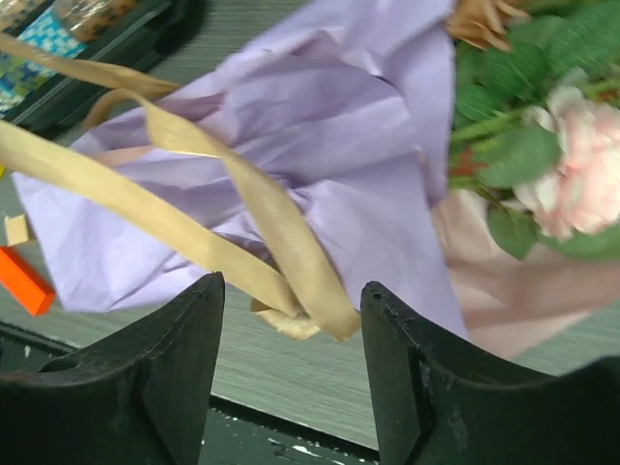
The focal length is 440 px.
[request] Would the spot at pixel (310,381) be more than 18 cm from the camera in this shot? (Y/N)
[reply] Y
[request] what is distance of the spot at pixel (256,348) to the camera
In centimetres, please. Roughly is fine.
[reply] 35 cm
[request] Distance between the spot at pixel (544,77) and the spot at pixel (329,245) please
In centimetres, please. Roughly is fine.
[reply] 15 cm
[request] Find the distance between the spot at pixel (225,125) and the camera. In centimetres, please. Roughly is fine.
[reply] 24 cm
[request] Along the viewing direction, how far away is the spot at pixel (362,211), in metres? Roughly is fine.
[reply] 0.23 m
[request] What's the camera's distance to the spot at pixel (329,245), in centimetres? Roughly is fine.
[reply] 25 cm
